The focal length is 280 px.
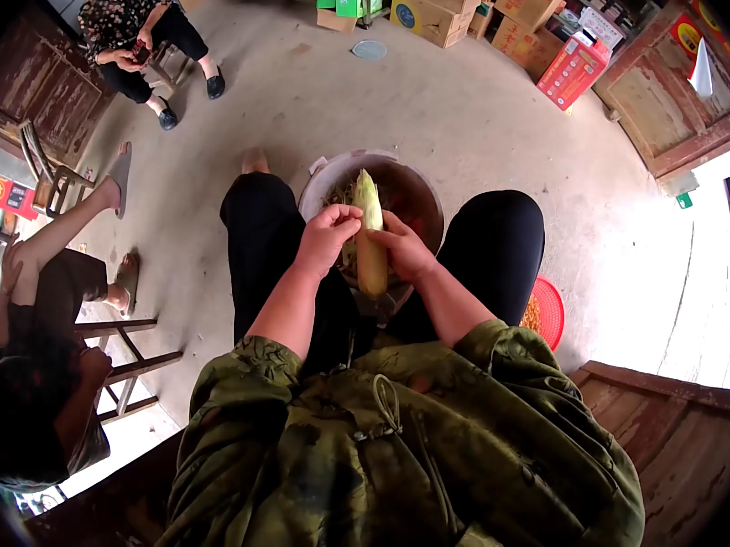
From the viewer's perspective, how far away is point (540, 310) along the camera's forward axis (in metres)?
0.873

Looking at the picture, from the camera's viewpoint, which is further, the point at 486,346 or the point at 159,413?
the point at 159,413

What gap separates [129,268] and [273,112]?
88.5cm

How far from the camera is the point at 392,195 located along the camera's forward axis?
720 mm

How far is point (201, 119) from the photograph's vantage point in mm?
959

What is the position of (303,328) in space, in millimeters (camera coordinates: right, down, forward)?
(-89, 80, 396)

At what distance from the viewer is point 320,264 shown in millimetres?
420

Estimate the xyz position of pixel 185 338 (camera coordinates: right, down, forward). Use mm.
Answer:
(-658, 241, 861)

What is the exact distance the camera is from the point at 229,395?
274 millimetres

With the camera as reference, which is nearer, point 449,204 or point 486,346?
point 486,346

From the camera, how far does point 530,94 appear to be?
1.031 metres

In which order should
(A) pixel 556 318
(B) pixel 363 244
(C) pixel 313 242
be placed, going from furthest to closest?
1. (A) pixel 556 318
2. (B) pixel 363 244
3. (C) pixel 313 242

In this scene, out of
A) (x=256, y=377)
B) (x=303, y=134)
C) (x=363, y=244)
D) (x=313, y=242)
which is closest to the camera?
(x=256, y=377)

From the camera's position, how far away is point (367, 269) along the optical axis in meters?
0.482

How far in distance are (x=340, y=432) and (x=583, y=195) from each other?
1.409 metres

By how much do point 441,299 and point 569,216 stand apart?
99.3 centimetres

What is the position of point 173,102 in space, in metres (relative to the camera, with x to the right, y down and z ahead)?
(-0.960, -0.845, 0.960)

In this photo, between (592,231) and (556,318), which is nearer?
(556,318)

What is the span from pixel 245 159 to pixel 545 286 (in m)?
1.159

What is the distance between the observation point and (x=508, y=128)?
0.996m

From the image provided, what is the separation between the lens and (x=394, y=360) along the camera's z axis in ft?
1.124

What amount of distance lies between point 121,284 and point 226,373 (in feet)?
3.183

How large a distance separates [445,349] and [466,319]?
80 mm
